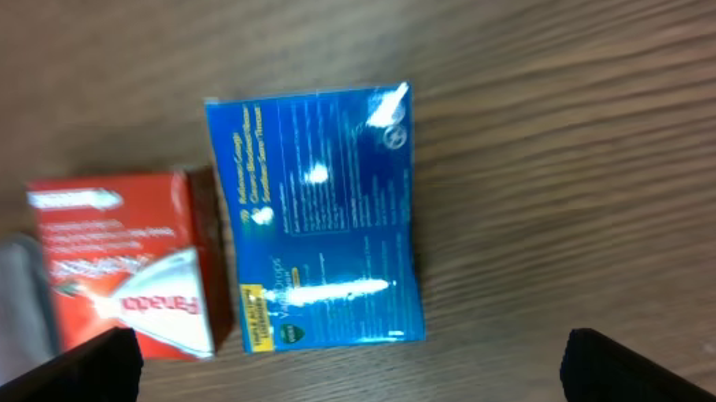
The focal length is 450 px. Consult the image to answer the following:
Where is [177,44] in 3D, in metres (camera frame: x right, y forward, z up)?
(-0.082, 0.196, 0.071)

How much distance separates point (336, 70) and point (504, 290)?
13.3 centimetres

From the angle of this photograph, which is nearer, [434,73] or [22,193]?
[434,73]

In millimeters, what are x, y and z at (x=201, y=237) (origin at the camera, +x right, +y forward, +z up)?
(-69, 194, -16)

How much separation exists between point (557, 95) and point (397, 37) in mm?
75

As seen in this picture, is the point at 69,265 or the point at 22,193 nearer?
the point at 69,265

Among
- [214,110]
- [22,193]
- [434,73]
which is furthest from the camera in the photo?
[22,193]

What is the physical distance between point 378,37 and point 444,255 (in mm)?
106

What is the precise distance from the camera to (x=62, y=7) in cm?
19.3

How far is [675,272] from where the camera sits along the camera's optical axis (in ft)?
0.70

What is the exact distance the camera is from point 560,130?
20.0 centimetres

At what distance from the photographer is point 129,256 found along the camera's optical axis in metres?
0.19

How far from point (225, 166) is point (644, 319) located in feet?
0.69

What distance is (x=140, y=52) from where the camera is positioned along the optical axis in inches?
7.76

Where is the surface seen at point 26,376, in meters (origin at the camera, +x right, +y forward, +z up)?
(-0.053, 0.069, -0.028)

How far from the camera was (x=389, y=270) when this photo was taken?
0.18m

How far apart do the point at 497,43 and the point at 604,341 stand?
0.14 m

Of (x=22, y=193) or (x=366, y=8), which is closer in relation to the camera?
(x=366, y=8)

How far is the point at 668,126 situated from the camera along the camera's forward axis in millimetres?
198

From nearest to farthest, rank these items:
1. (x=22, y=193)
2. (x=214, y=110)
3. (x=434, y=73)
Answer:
1. (x=214, y=110)
2. (x=434, y=73)
3. (x=22, y=193)

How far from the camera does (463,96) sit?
0.649 ft

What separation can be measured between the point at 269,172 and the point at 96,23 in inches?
4.30

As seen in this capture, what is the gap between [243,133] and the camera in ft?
0.57
